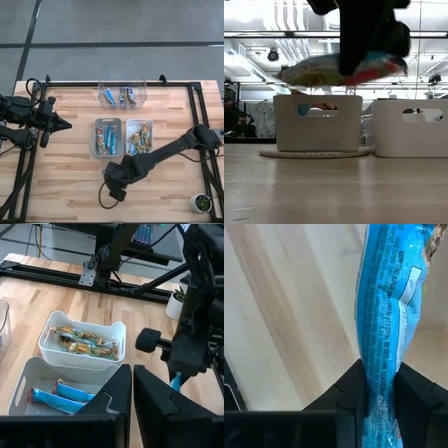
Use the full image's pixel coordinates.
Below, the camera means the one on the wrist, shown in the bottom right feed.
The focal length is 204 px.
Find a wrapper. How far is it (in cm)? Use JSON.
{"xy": [382, 358], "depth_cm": 8.2}
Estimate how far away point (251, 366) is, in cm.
21.8
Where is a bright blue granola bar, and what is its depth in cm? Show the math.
Position in the image: (392, 292)
Opposite edges: (356, 330), (411, 337)
Size in pixels = sqrt((411 - 356)**2 + (337 - 330)**2) = 55 px
Physical size ~ 2.4 cm
Distance = focal length * physical size / size in pixels = 204 * 2.4 / 55 = 8.9 cm
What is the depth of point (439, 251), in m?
0.174
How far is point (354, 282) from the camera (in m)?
0.189
